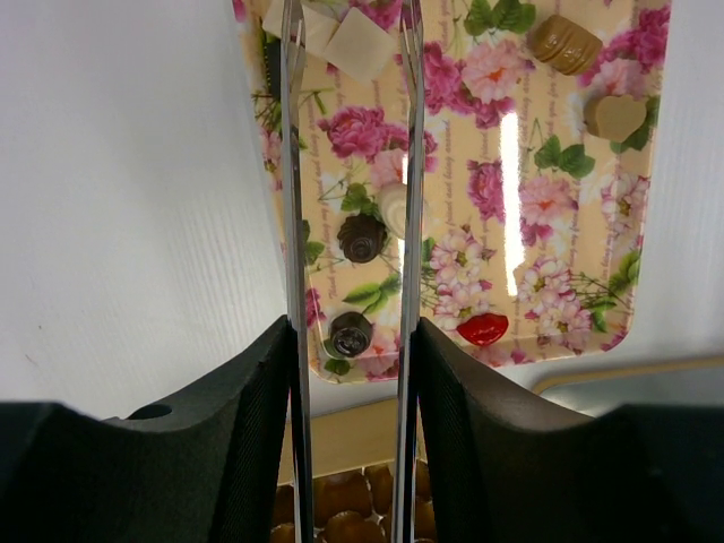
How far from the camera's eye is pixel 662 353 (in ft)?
1.020

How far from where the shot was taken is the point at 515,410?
73mm

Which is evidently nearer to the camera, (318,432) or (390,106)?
(390,106)

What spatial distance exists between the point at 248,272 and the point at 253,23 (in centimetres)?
13.9

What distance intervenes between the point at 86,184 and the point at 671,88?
0.337 metres

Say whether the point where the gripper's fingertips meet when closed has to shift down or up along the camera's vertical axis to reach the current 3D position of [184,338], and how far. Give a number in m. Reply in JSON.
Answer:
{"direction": "down", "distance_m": 0.025}

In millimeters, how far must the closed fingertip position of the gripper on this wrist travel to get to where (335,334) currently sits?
136

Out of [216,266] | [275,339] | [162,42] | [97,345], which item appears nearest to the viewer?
[275,339]

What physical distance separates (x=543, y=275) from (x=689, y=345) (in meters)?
0.127

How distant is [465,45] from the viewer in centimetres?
23.1

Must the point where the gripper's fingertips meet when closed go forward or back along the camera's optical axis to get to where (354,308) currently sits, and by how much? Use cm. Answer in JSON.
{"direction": "forward", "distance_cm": 14.1}

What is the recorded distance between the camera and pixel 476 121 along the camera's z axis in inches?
9.67

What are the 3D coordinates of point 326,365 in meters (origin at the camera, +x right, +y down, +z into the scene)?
(-0.025, 0.062, 0.298)

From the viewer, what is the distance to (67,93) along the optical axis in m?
0.238

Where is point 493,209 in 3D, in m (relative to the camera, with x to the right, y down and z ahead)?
(0.078, -0.038, 0.266)

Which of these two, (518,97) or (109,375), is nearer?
(518,97)

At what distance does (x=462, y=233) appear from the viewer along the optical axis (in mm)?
271

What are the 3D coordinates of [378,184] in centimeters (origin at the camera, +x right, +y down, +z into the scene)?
(0.9, -5.2, 25.8)

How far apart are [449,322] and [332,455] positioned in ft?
0.377

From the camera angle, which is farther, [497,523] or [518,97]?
[518,97]

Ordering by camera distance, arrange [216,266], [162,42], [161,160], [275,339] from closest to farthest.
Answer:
[275,339]
[162,42]
[161,160]
[216,266]

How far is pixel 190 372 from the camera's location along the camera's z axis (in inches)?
12.17

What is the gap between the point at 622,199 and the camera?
0.263 m

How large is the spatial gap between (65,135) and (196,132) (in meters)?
0.073

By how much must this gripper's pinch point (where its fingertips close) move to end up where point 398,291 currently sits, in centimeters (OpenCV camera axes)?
(2.6, -0.7, 13.6)

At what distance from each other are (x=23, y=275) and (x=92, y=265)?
4.6cm

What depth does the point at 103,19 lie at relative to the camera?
8.87 inches
